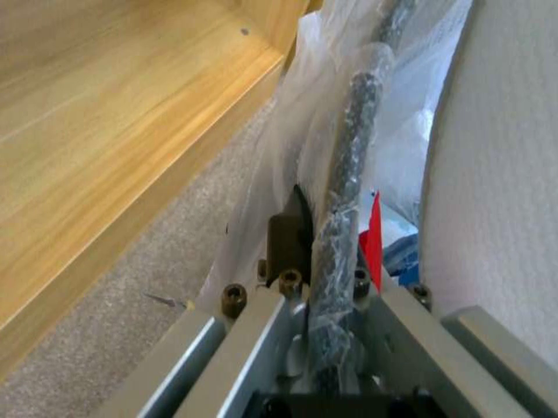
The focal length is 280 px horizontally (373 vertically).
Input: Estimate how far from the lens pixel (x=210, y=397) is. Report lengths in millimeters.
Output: 67
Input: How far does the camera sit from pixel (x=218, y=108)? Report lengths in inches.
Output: 16.6
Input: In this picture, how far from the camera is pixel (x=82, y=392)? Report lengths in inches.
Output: 12.8
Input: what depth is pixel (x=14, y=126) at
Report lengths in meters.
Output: 0.307
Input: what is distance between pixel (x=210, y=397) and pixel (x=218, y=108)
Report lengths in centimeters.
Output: 39.0
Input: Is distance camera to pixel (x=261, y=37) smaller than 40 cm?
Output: Nope.
